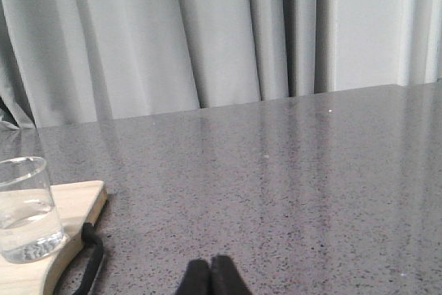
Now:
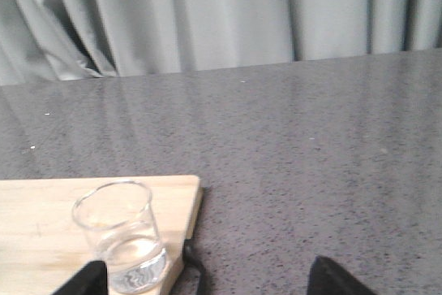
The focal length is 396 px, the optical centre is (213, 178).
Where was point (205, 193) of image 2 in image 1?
[110, 197]
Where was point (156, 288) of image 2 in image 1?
[52, 256]
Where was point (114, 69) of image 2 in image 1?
[32, 121]
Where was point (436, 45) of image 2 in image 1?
[314, 92]
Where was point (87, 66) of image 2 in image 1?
[4, 118]
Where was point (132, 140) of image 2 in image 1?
hidden
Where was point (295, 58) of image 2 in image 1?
[200, 107]
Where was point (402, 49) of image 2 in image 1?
[288, 96]
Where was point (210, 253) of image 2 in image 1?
[110, 236]
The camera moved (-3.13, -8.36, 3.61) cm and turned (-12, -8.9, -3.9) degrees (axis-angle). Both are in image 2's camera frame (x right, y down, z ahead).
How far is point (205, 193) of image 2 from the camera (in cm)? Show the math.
Match in image 1: (110, 197)
Lens distortion: small
Without the rotation = (110, 197) rotated by (12, 8.9, 3.9) degrees = (175, 109)
Disparity in y = 109 − 193 = -84 px
Pixels from centre = 109 − 178 = -69 px
Depth = (focal length × move down − pixels from centre × move ahead) / disparity = (396 × (-8.36) − (-69) × 3.61) / (-84) = (-3310.56 − (-249.09)) / (-84) = -3061.47 / (-84) = 36.4 cm
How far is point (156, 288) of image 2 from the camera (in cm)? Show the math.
Match in image 1: (52, 256)
Lens distortion: small
Without the rotation = (52, 256) rotated by (12, 8.9, 3.9) degrees = (120, 162)
Disparity in y = 162 − 288 = -126 px
Pixels from centre = 162 − 178 = -16 px
Depth = (focal length × move down − pixels from centre × move ahead) / disparity = (396 × (-8.36) − (-16) × 3.61) / (-126) = (-3310.56 − (-57.76)) / (-126) = -3252.8 / (-126) = 25.8 cm
